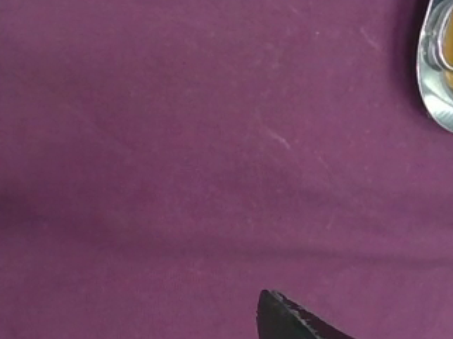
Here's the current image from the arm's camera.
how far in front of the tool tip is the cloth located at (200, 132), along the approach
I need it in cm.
Looks like 9 centimetres.
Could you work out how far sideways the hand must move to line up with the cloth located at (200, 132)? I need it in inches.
Around 1 inch to the right.
